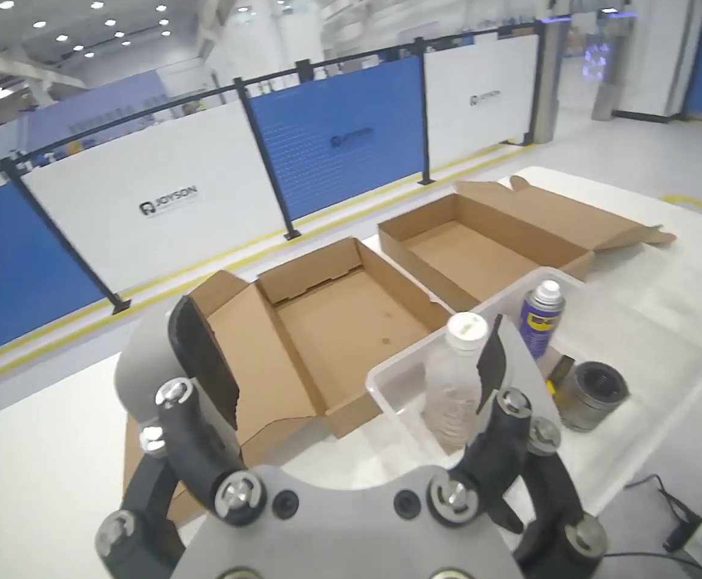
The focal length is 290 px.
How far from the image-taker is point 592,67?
128.07 inches

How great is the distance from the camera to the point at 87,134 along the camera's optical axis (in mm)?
1634

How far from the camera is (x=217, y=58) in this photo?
8.687 ft

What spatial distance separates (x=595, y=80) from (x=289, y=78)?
3.673 m

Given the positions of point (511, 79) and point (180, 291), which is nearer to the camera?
point (180, 291)

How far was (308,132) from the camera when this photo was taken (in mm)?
2173

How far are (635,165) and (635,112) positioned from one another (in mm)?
1689

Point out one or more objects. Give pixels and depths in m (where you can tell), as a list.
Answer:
- dark metal sleeve (590, 387): 0.304 m
- small water bottle (452, 384)
- blue spray can (539, 322): 0.349 m

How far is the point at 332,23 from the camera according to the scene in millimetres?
2734

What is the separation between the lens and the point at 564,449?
302 mm

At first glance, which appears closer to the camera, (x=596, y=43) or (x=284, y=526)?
(x=284, y=526)

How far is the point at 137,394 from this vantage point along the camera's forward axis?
0.281 feet

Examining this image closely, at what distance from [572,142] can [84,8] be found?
486.1cm

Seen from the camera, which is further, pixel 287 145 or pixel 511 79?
pixel 511 79

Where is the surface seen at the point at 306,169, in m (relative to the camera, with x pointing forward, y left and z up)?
(2.308, 0.355, 0.953)

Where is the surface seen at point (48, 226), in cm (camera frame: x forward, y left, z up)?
(170.4, 192.4, 40.8)

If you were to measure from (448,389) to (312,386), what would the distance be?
19.0 centimetres

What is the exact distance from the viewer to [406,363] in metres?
0.323
